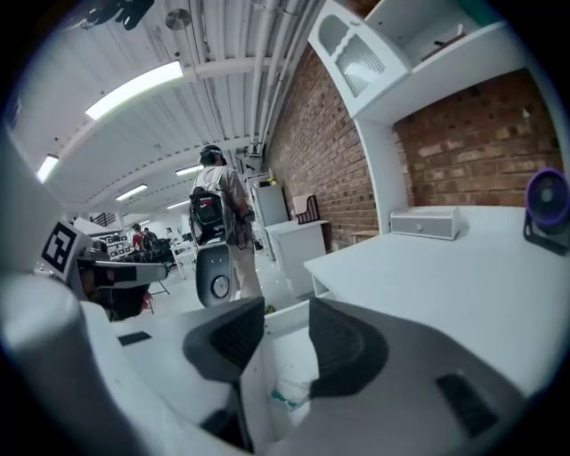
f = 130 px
**What's the spatial distance between the surface at <350, 161> and the surface at <269, 223>? In meters, please.**
1.85 m

**What's the spatial distance between the surface at <190, 159> and the surface at <272, 307>? In meters, please.**
3.40 m

**What's the spatial distance between the surface at <360, 286> and the surface at <232, 162>? In meters, please.**
4.39 m

**The surface at <269, 223> — depth? In meters, please.**
2.51 m

**How far does the surface at <272, 307> lie from the point of view of this shot? In meters, please.**
1.26 m

**Check: the surface at <232, 162> nearer than 8.8 m to camera? True or false?**
True

**How far is the surface at <190, 159> from me, looking through this camera? In meters, please.**
2.50 m

**Depth reading at the surface at <360, 286>? In meters, please.**
0.25 m

